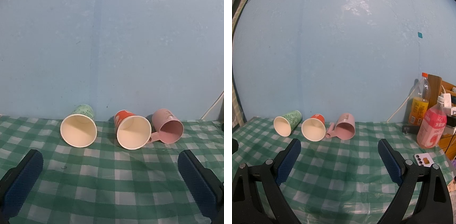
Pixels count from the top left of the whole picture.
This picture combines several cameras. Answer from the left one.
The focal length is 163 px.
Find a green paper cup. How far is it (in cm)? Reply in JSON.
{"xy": [79, 129], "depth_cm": 40.7}
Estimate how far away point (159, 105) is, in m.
0.535
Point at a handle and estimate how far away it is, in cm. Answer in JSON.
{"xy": [154, 137], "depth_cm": 41.9}
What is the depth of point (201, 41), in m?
0.463
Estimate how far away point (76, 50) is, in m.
0.447
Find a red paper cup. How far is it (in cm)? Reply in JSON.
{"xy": [132, 133], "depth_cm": 41.6}
